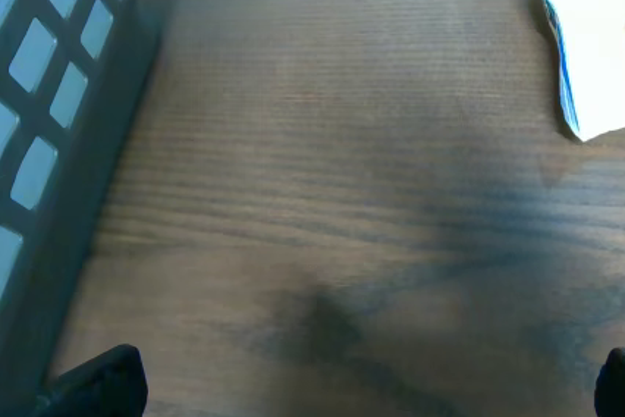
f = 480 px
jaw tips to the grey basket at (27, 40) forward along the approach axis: 3.9 inches
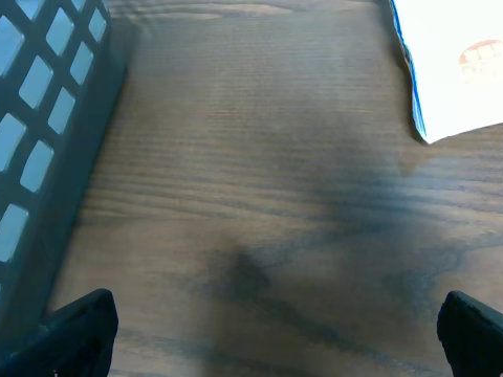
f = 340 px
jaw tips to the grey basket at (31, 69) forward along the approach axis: 3.9 inches
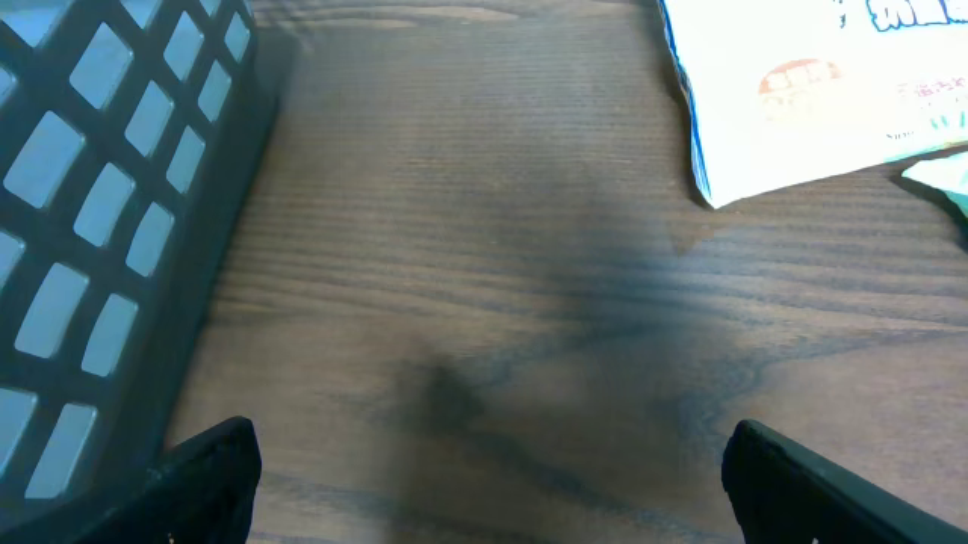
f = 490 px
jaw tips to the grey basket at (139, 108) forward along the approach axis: 3.9 inches
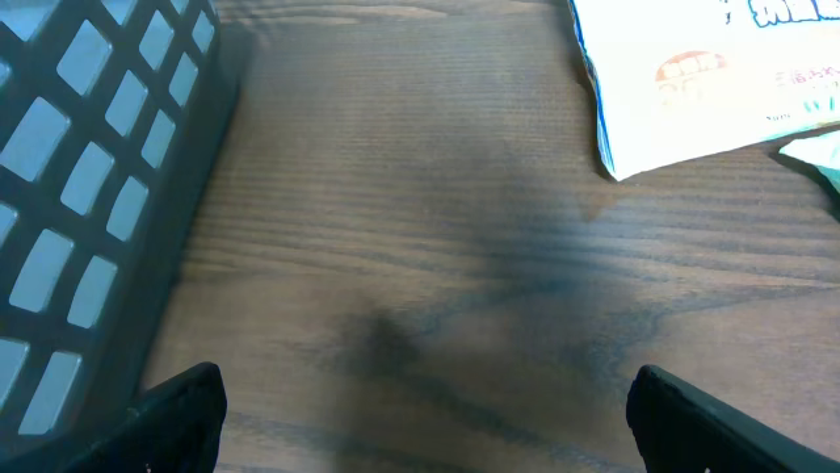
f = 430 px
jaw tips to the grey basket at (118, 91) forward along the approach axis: 3.9 inches
